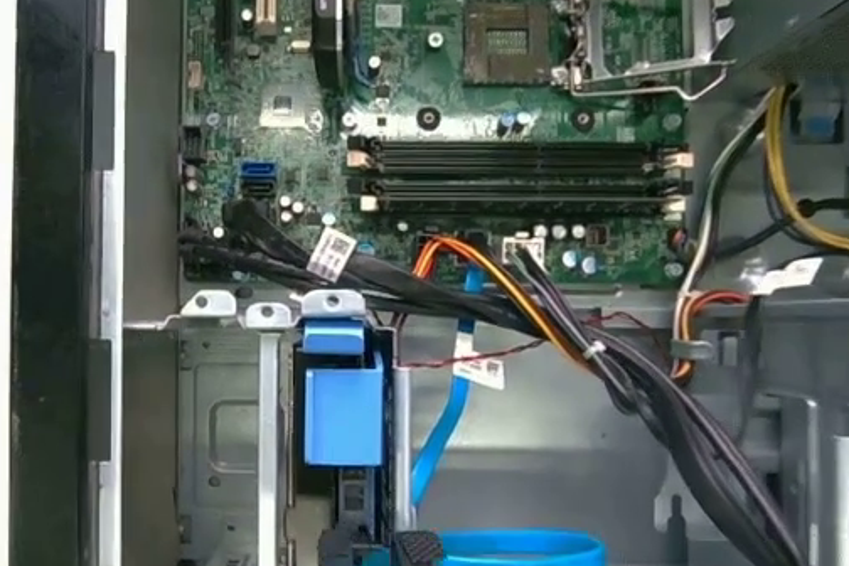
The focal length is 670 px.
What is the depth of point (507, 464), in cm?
34.1
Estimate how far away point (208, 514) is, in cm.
34.0
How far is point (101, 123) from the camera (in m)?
0.175
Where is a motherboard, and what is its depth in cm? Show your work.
Pixel: (381, 80)
Edges: (184, 91), (679, 91)
Apparent size = 679 - 184 = 495 px
True size: about 23.7 cm
Distance from the camera = focal length * true size / apparent size = 670 * 23.7 / 495 = 32.1 cm
